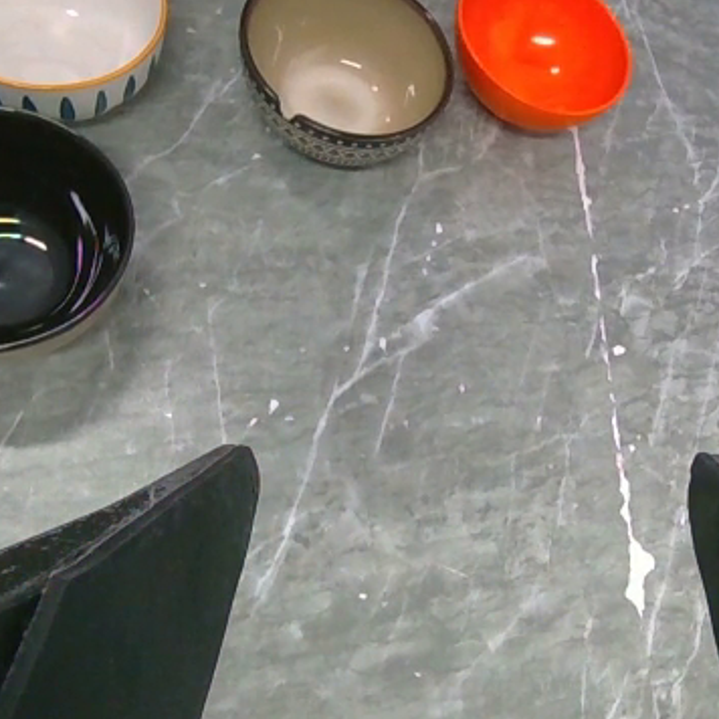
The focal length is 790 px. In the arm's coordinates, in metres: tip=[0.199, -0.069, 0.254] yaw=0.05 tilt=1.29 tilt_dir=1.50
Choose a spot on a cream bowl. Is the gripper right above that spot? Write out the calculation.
Cream bowl: pixel (37, 1)
Going straight down, the gripper lands at: (290, 604)
Gap right in the picture ≈ -0.160 m
Gap up in the picture ≈ 0.286 m
Picture right, in the arm's axes = (cos(yaw), sin(yaw)) = (cos(0.05), sin(0.05)) = (0.999, 0.050)
Picture up, in the arm's axes = (-sin(yaw), cos(yaw)) = (-0.050, 0.999)
Move = gap right × picture right + gap up × picture up = -0.160 × (0.999, 0.050) + 0.286 × (-0.050, 0.999) = (-0.174, 0.278) m
Goal = tip + move = (0.199, -0.069) + (-0.174, 0.278) = (0.025, 0.209) m
Length of the move = √((-0.174)² + 0.278²) = 0.328 m
Lined up (within 0.02 m)? 0.328 ≥ 0.02, so no
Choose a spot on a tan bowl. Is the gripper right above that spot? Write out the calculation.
Tan bowl: pixel (346, 59)
Going straight down, the gripper lands at: (290, 604)
Gap right in the picture ≈ -0.001 m
Gap up in the picture ≈ 0.298 m
Picture right, in the arm's axes = (cos(yaw), sin(yaw)) = (cos(0.05), sin(0.05)) = (0.999, 0.050)
Picture up, in the arm's axes = (-sin(yaw), cos(yaw)) = (-0.050, 0.999)
Move = gap right × picture right + gap up × picture up = -0.001 × (0.999, 0.050) + 0.298 × (-0.050, 0.999) = (-0.016, 0.298) m
Goal = tip + move = (0.199, -0.069) + (-0.016, 0.298) = (0.183, 0.229) m
Length of the move = √((-0.016)² + 0.298²) = 0.298 m
Lined up (within 0.02 m)? 0.298 ≥ 0.02, so no
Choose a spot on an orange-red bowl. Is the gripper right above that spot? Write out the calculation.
Orange-red bowl: pixel (544, 45)
Going straight down, the gripper lands at: (290, 604)
Gap right in the picture ≈ 0.122 m
Gap up in the picture ≈ 0.345 m
Picture right, in the arm's axes = (cos(yaw), sin(yaw)) = (cos(0.05), sin(0.05)) = (0.999, 0.050)
Picture up, in the arm's axes = (-sin(yaw), cos(yaw)) = (-0.050, 0.999)
Move = gap right × picture right + gap up × picture up = 0.122 × (0.999, 0.050) + 0.345 × (-0.050, 0.999) = (0.105, 0.351) m
Goal = tip + move = (0.199, -0.069) + (0.105, 0.351) = (0.304, 0.282) m
Length of the move = √(0.105² + 0.351²) = 0.366 m
Lined up (within 0.02 m)? 0.366 ≥ 0.02, so no
